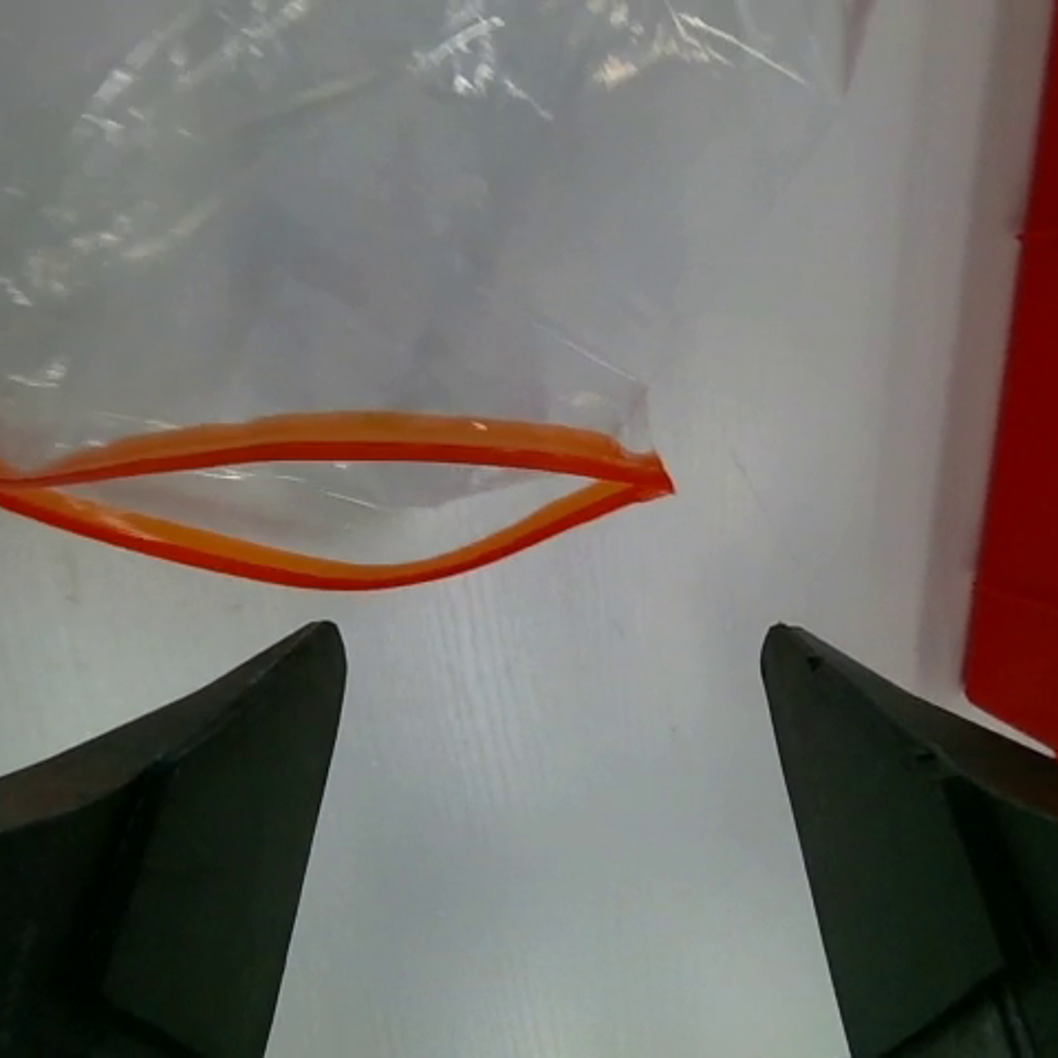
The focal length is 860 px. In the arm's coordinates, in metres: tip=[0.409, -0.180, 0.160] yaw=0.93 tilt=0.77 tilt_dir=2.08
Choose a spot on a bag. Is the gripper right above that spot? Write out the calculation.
Bag: pixel (236, 296)
Where the gripper would land: (396, 519)
Gap right in the image ≈ -0.046 m
Gap up in the image ≈ 0.070 m
Image right, in the arm's axes = (cos(yaw), sin(yaw)) = (cos(0.93), sin(0.93)) = (0.598, 0.802)
Image up, in the arm's axes = (-sin(yaw), cos(yaw)) = (-0.802, 0.598)
Move = gap right × image right + gap up × image up = -0.046 × (0.598, 0.802) + 0.070 × (-0.802, 0.598) = (-0.084, 0.005) m
Target = tip + move = (0.409, -0.180) + (-0.084, 0.005) = (0.325, -0.175) m
Length of the move = √((-0.084)² + 0.005²) = 0.084 m
Lined up (within 0.02 m)? 0.084 ≥ 0.02, so no
